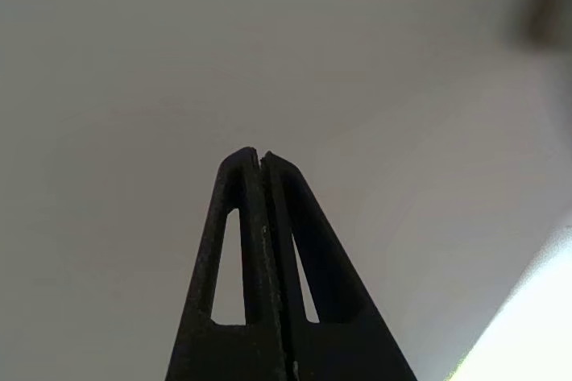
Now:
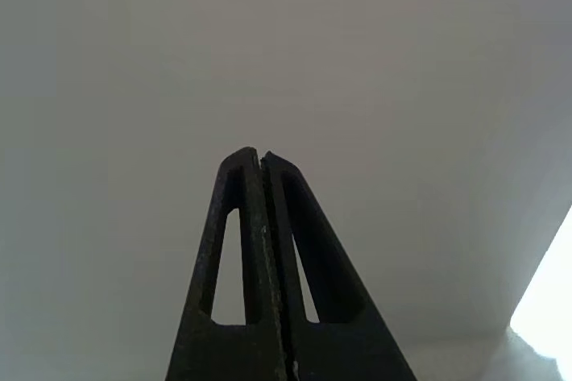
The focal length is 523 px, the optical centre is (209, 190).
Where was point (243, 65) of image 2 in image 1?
out of view
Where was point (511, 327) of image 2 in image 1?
out of view
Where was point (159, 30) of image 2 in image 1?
out of view
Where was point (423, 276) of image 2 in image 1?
out of view
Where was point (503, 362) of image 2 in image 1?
out of view
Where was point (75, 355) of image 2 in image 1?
out of view
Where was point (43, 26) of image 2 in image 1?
out of view
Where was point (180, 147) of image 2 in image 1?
out of view
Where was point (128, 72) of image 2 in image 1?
out of view
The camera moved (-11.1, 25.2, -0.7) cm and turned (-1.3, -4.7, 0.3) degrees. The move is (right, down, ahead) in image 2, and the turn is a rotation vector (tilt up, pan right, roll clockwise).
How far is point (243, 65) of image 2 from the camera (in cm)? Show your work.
In image 1: out of view, so can't triangulate
Estimated depth ≈ 42.6 cm
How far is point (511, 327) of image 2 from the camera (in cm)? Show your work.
In image 1: out of view, so can't triangulate
Estimated depth ≈ 86.0 cm
